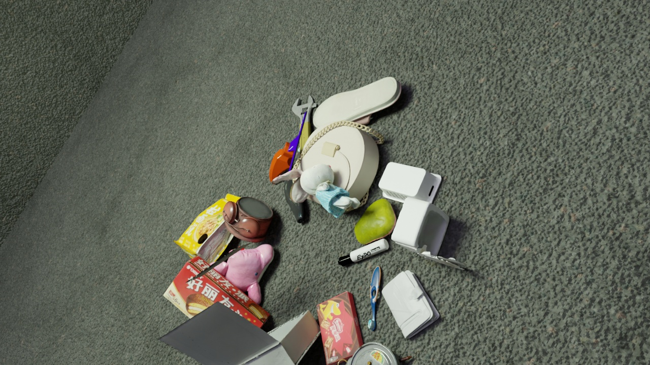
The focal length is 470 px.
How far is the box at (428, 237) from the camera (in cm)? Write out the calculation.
Edges: (391, 238), (466, 266)
Physical size across the line of sight: about 15.3 cm
Size in the image = sqrt((466 - 391)^2 + (266 - 238)^2) = 80 px
Depth = focal length * physical size / size in the image = 470 * 15.3 / 80 = 89.9 cm
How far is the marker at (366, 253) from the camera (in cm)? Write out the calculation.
Edges: (338, 263), (388, 242)
Physical size across the line of sight: about 12.0 cm
Size in the image = sqrt((388 - 338)^2 + (263 - 242)^2) = 54 px
Depth = focal length * physical size / size in the image = 470 * 12.0 / 54 = 104.4 cm
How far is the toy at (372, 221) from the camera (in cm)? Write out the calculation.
Edges: (354, 232), (394, 212)
Physical size across the line of sight: about 10.0 cm
Size in the image = sqrt((394 - 354)^2 + (232 - 212)^2) = 45 px
Depth = focal length * physical size / size in the image = 470 * 10.0 / 45 = 104.4 cm
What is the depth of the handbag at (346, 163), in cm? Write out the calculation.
Edges: (308, 138), (376, 175)
Physical size across the line of sight: about 19.1 cm
Size in the image = sqrt((376 - 308)^2 + (175 - 138)^2) = 77 px
Depth = focal length * physical size / size in the image = 470 * 19.1 / 77 = 116.6 cm
